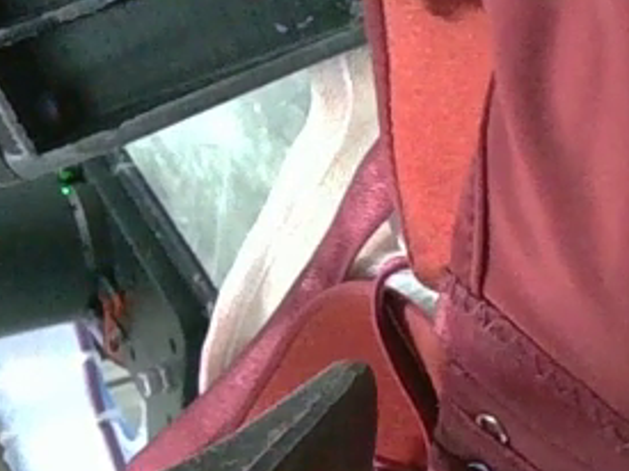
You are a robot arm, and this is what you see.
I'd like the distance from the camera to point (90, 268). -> About 421 millimeters.
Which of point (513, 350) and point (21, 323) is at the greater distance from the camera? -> Point (21, 323).
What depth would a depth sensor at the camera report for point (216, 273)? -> About 353 millimeters.
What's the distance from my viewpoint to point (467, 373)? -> About 127 millimeters.
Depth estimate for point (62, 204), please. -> About 419 millimeters.
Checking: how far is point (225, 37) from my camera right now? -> About 190 millimeters.
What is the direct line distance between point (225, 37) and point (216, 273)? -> About 172 millimeters.
